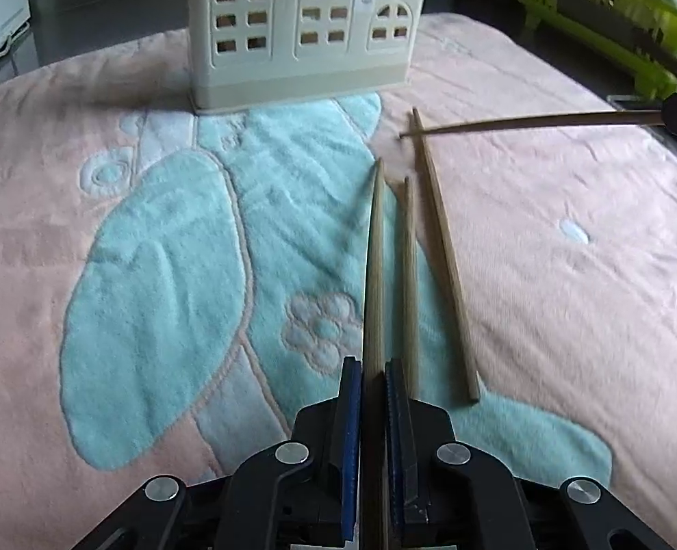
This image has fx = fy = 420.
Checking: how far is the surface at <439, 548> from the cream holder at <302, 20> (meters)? 0.318 m
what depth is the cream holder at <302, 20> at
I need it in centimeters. 26.3 cm
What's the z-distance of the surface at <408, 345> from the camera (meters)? 0.175 m
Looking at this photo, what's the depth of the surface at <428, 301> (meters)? 0.194 m
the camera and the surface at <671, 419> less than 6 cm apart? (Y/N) N
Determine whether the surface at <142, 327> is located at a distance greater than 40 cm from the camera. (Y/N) N
